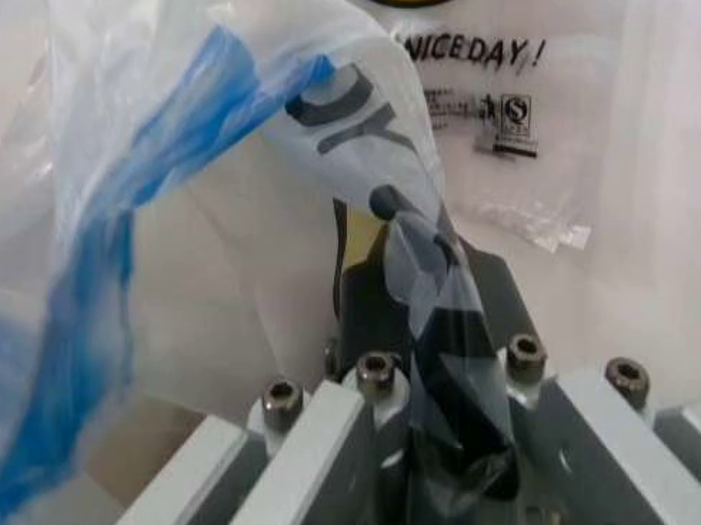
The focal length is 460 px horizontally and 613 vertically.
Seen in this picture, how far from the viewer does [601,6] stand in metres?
0.315

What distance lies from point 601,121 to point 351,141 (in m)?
0.296

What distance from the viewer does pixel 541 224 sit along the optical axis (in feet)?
1.332

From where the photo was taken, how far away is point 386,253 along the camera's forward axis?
12.4cm

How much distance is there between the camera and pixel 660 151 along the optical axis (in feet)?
1.183

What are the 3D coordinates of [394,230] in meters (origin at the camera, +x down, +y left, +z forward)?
(-0.006, -0.012, 0.120)

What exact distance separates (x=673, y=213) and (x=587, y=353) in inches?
5.32

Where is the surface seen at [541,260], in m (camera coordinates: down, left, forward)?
(-0.002, -0.184, 0.437)

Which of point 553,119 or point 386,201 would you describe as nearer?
point 386,201

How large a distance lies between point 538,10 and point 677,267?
0.706 ft

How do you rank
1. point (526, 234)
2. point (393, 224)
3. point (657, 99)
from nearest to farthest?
point (393, 224), point (657, 99), point (526, 234)

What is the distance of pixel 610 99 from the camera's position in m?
0.339

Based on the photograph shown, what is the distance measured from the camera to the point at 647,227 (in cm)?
38.9

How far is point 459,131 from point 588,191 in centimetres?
11.4

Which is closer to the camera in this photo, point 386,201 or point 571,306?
point 386,201

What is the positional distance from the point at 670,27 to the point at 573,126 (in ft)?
0.266

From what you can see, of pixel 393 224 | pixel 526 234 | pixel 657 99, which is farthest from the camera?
pixel 526 234

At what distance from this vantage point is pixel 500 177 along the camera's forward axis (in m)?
0.408

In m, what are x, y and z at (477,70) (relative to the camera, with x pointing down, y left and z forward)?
(-0.118, -0.105, 0.373)

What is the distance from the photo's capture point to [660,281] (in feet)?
1.331

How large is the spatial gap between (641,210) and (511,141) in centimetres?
12.0

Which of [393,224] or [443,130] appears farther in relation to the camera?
[443,130]

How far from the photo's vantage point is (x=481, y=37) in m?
0.358
